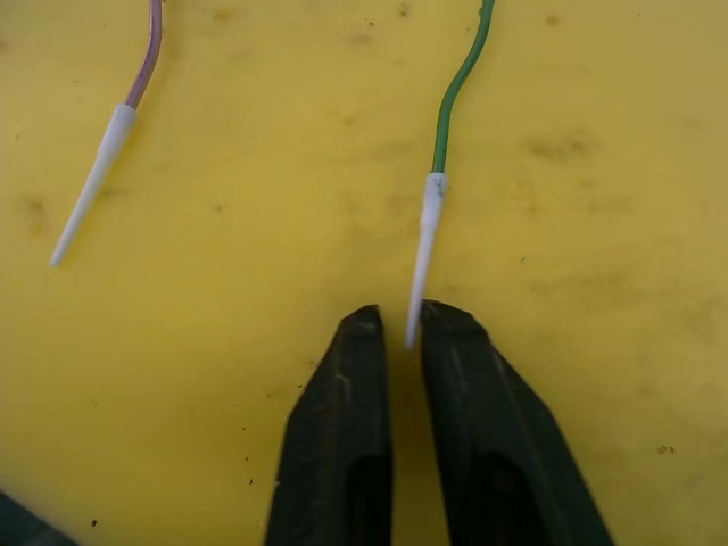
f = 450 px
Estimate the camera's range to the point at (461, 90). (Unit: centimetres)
12.4 centimetres

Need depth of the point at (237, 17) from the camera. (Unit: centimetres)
13.5 centimetres

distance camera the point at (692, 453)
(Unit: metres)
0.091 metres

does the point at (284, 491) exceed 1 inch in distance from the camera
Yes

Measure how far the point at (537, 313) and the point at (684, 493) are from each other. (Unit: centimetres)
4.4 centimetres

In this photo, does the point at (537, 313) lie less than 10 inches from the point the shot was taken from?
Yes

